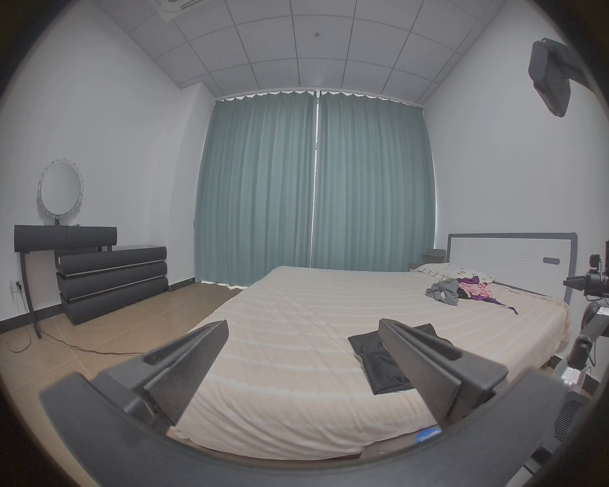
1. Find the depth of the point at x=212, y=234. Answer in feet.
6.7 feet
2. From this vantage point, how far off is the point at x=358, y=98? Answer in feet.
6.1 feet
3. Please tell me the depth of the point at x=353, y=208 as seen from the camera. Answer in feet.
6.3 feet
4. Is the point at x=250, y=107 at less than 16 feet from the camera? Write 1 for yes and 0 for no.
1
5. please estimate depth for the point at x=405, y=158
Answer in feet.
6.1 feet
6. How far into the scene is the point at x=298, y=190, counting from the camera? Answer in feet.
6.4 feet
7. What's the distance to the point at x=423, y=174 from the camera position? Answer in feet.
6.0 feet
